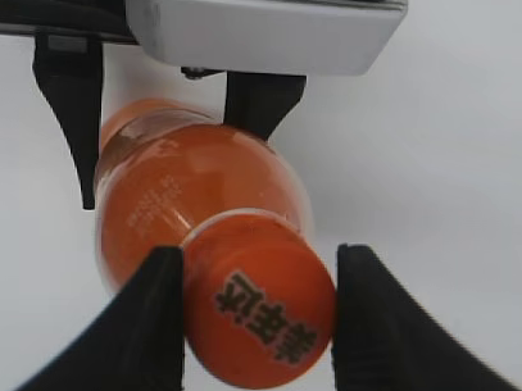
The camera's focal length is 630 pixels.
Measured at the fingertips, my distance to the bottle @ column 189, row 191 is 34 mm.
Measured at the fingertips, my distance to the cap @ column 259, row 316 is 9 mm.
